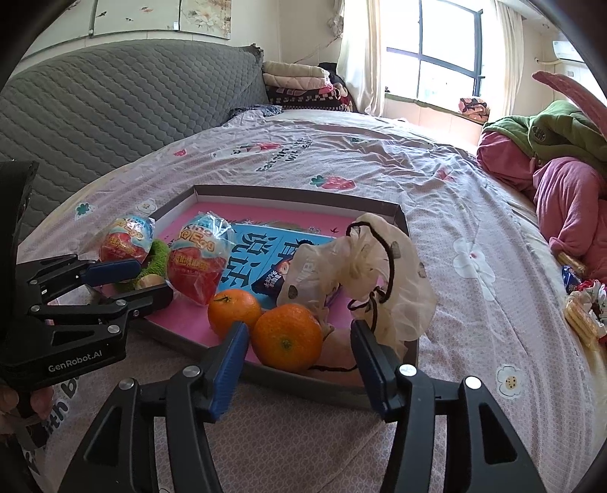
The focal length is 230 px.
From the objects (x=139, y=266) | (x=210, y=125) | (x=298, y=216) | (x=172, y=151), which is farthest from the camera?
(x=210, y=125)

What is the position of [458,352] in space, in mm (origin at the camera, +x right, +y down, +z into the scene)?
(127, 70, 147)

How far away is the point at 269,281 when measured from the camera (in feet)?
0.572

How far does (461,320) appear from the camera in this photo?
0.554 feet

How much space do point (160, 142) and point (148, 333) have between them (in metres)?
0.937

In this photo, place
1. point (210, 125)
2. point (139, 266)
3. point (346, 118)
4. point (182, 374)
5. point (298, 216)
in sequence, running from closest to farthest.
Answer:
point (182, 374), point (139, 266), point (298, 216), point (210, 125), point (346, 118)

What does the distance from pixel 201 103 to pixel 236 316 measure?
1223mm

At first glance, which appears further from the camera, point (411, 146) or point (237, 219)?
point (411, 146)

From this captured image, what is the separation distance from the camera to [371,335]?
9.6 cm

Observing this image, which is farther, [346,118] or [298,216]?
[346,118]

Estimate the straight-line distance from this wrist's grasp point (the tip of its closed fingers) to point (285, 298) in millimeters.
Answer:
22

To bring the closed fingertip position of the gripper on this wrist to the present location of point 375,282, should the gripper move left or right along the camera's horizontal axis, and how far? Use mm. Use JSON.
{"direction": "right", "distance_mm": 40}

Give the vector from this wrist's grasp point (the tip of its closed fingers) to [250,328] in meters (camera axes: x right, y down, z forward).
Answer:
(-0.035, 0.005, 0.018)

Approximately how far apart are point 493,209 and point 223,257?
46.0 cm

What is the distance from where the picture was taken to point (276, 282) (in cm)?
17.1

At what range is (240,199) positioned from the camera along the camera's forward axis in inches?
12.54

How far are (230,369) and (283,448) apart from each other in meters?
0.069

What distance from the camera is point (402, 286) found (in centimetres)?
11.1

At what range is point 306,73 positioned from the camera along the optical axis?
1.345m

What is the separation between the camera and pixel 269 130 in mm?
687

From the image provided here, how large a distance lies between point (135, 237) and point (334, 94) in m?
1.882

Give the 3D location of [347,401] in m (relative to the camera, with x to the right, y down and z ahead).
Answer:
(0.026, 0.078, 0.115)

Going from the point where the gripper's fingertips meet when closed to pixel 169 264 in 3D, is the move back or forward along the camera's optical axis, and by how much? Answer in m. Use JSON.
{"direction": "forward", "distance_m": 0.036}

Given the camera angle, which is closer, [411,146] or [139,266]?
[139,266]

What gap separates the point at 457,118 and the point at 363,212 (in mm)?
2850

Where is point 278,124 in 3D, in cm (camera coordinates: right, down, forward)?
(-8.6, -53.0, 76.4)

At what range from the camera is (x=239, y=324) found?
0.353 feet
